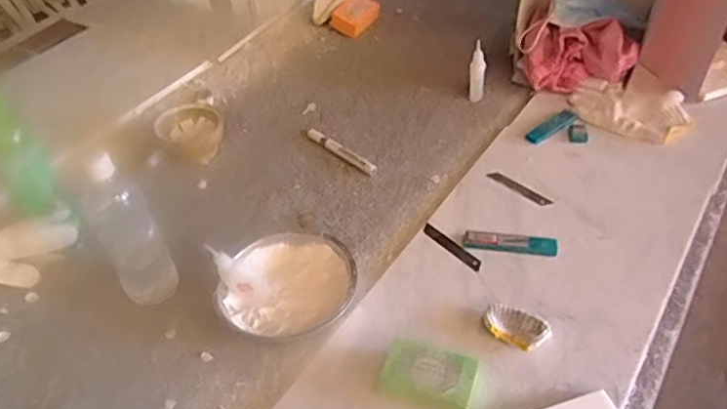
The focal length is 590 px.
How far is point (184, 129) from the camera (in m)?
0.87
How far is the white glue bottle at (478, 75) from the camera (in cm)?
95.5
